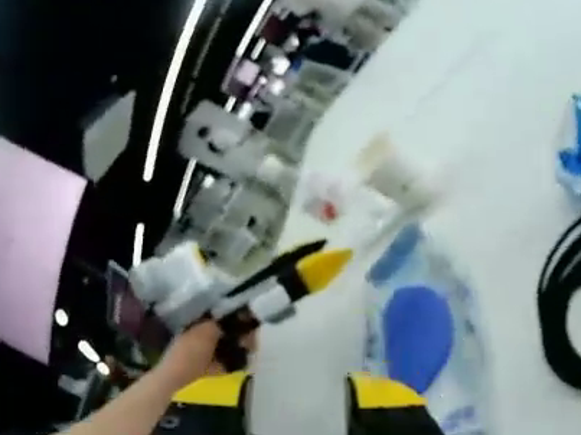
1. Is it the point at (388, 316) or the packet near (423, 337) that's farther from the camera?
the point at (388, 316)
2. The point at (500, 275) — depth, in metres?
roughly 0.194 meters
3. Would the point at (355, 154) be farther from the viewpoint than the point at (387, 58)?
no
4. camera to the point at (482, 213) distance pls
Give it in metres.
roughly 0.243 meters
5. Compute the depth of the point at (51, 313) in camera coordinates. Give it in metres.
roughly 0.612 meters
